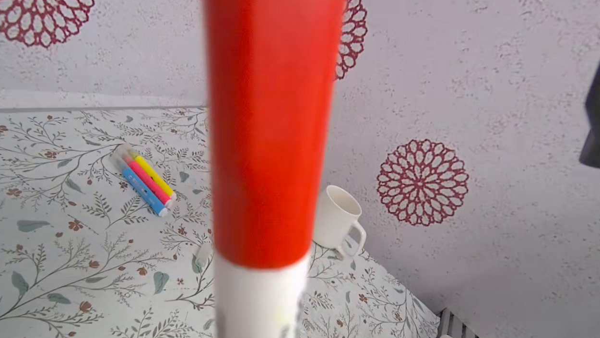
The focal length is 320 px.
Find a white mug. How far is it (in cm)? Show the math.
Position in the image: (336, 208)
Endpoints: (337, 250), (345, 191)
Size in pixels = √((345 − 337)² + (250 − 191)²) = 60 px
Actual size ≈ 11.2 cm
Depth = focal length × actual size / size in pixels = 320 × 11.2 / 60 = 59.7 cm
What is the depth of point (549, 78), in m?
0.528
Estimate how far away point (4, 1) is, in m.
0.446
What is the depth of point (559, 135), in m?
0.536
